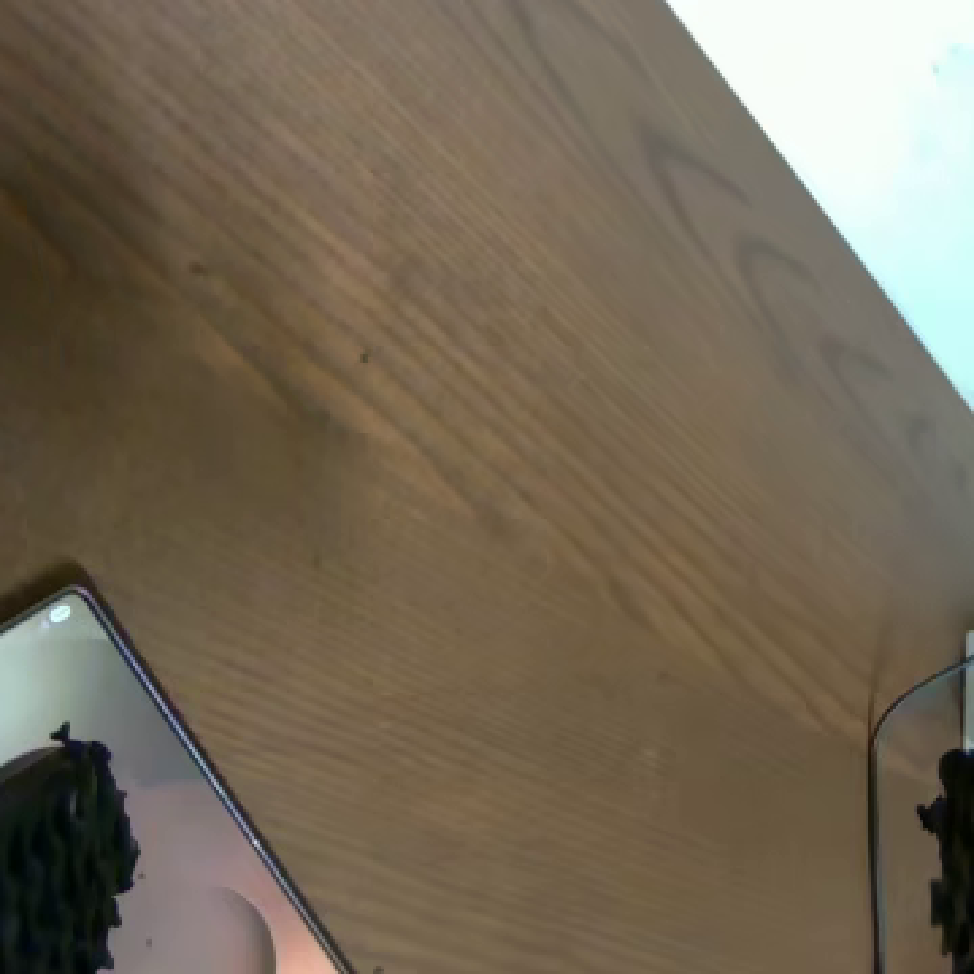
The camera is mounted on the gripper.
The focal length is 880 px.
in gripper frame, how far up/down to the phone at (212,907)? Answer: Down by 0.141 m.
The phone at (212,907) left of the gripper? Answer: Yes.
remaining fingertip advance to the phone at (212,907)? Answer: 0.097 m.
